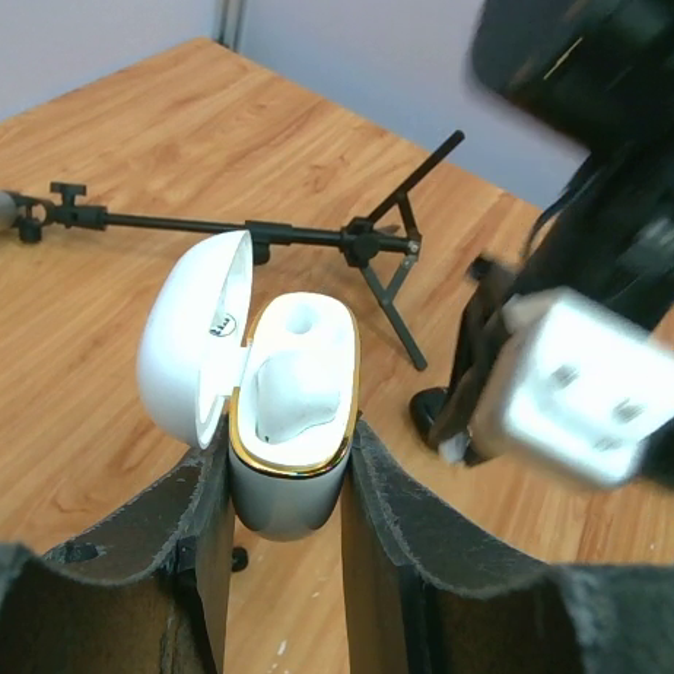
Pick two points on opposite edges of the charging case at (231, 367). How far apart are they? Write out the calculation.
True size ≈ 4.2 cm
Edge pixels: (153, 309), (348, 455)
Size in the image = √((348 − 153)² + (455 − 309)²) = 244 px
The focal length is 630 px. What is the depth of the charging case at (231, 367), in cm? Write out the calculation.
Distance = focal length × true size ÷ size in the image = 630 × 4.2 ÷ 244 = 10.8 cm
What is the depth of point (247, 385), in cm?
11.5
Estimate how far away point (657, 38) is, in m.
0.18
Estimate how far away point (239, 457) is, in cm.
10.6
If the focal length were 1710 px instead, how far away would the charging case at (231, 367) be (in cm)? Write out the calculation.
Distance = focal length × true size ÷ size in the image = 1710 × 4.2 ÷ 244 = 29.4 cm
